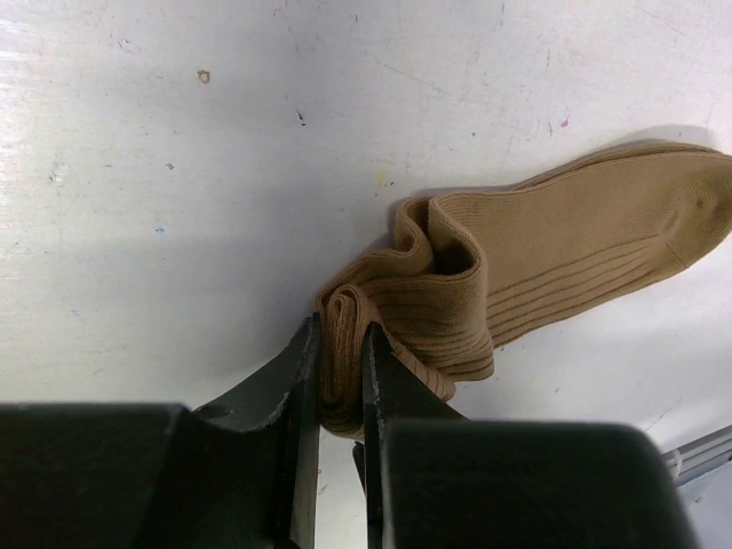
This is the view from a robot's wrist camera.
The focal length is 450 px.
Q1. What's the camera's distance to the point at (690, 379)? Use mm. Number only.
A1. 356

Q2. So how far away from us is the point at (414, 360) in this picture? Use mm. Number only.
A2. 161

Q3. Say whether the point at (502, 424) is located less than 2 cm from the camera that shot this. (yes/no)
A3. No

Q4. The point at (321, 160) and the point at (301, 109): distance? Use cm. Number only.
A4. 1.5

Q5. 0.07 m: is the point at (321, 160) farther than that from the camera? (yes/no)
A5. Yes

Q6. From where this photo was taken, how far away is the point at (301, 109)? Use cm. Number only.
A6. 11.7

